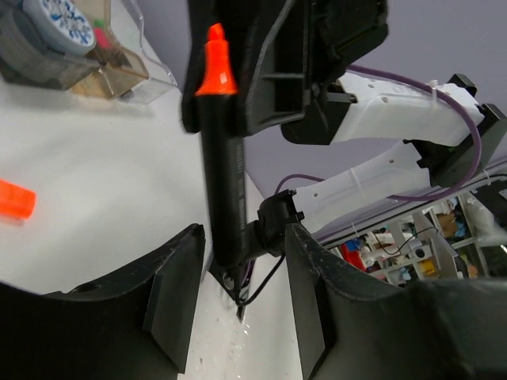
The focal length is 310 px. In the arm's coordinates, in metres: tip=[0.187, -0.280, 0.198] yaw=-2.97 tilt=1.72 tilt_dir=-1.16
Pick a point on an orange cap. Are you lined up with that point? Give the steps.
Orange cap: pixel (219, 82)
Going straight down, the gripper lands at: (5, 346)
Gap right in the picture ≈ -0.060 m (measured parallel to the ground, though from here the point appears right of the landing spot)
Gap up in the picture ≈ 0.010 m
Picture right, in the arm's axes = (cos(yaw), sin(yaw)) = (cos(-2.97), sin(-2.97)) = (-0.985, -0.171)
Picture up, in the arm's axes = (-sin(yaw), cos(yaw)) = (0.171, -0.985)
Move = gap right × picture right + gap up × picture up = -0.060 × (-0.985, -0.171) + 0.010 × (0.171, -0.985) = (0.061, 0.000) m
New position = tip + move = (0.187, -0.280) + (0.061, 0.000) = (0.248, -0.280) m
Distance to move = √(0.061² + 0.000²) = 0.061 m
Lined up (within 0.02 m)? 0.061 ≥ 0.02, so no
